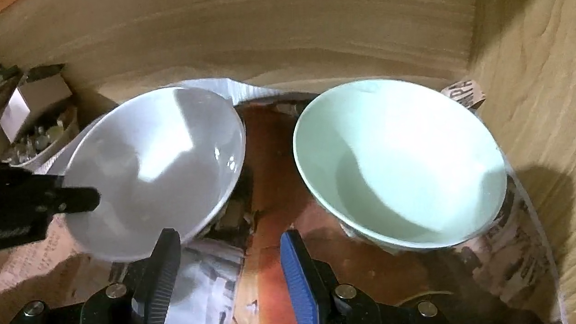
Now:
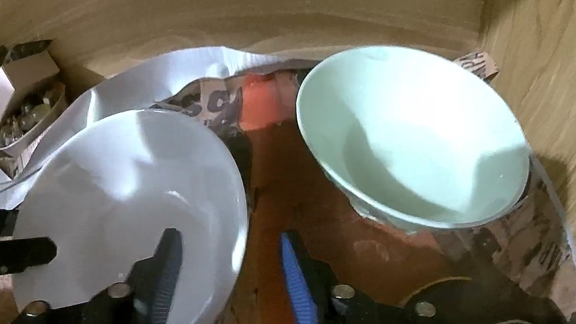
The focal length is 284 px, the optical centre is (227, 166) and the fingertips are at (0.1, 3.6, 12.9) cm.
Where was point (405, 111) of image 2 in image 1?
[395, 140]
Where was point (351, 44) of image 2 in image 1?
[346, 77]
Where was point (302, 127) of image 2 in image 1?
[297, 156]
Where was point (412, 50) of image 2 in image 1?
[402, 82]
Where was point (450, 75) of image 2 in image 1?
[436, 106]
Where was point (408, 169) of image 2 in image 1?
[396, 195]
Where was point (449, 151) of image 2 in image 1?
[434, 178]
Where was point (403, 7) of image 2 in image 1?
[395, 40]
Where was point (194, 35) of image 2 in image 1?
[201, 67]
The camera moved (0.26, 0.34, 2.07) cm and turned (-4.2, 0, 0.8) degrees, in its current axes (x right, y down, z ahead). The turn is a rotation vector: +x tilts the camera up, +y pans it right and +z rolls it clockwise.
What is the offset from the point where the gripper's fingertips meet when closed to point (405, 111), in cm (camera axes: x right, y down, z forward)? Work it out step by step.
Match in image 1: (395, 140)
Lens distortion: too large to triangulate
Depth ≈ 18.4 cm
Right of the camera ≈ 13.6 cm
Down from the camera ≈ -4.3 cm
Offset = (right, down, depth) − fingertips = (13.6, -4.3, 18.4) − (0.1, 3.6, 12.9) = (13.5, -7.9, 5.5) cm
Between the fingers? no
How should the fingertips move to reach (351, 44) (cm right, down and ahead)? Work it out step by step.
Match in image 1: (346, 77)
Lens distortion: too large to triangulate
Depth ≈ 23.6 cm
Right of the camera ≈ 11.9 cm
Down from the camera ≈ -11.8 cm
Offset = (right, down, depth) − fingertips = (11.9, -11.8, 23.6) − (0.1, 3.6, 12.9) = (11.8, -15.4, 10.7) cm
Between the fingers? no
